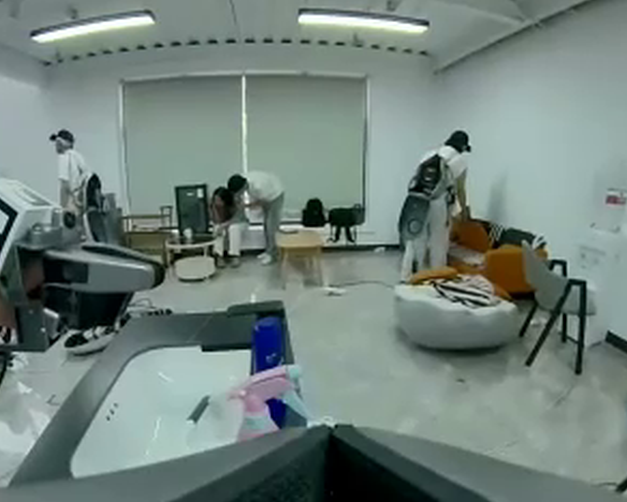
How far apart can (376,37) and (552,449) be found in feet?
16.040

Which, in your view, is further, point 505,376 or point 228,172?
point 228,172

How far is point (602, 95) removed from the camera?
6.672 feet

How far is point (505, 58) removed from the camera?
124.40 inches

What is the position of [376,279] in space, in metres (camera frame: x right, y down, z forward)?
(0.771, 0.353, 3.882)

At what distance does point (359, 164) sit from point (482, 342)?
12.020 feet

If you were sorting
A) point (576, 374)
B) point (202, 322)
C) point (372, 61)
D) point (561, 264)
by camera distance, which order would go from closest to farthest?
point (202, 322), point (576, 374), point (561, 264), point (372, 61)

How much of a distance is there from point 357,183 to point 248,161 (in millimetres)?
1755

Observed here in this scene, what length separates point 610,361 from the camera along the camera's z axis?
1826 millimetres

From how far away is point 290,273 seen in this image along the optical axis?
164.00 inches

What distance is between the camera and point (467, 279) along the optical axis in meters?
2.444

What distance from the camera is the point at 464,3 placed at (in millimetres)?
2455

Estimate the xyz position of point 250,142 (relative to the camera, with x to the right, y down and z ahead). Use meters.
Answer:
(-0.975, -1.663, 4.820)

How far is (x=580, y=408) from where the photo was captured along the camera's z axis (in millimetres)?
1447

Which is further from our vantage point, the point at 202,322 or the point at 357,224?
the point at 357,224

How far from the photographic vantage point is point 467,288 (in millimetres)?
2298

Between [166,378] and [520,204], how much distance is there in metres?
3.745

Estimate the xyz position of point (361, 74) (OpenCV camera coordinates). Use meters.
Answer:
(0.722, -2.736, 4.624)

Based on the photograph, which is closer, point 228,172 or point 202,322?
point 202,322

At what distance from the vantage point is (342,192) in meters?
5.147

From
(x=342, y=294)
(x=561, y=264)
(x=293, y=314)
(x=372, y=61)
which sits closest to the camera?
(x=561, y=264)

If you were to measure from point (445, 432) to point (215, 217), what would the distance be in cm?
382.7

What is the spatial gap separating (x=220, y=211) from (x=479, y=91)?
381.3 centimetres
